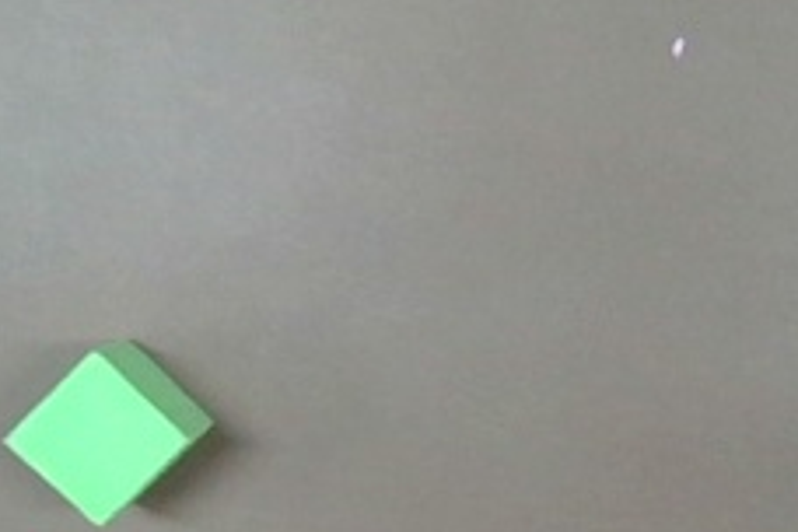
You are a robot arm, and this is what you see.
* **width of the green cube at (113, 428):** 7.2 centimetres
* **depth reading for the green cube at (113, 428):** 61.8 centimetres
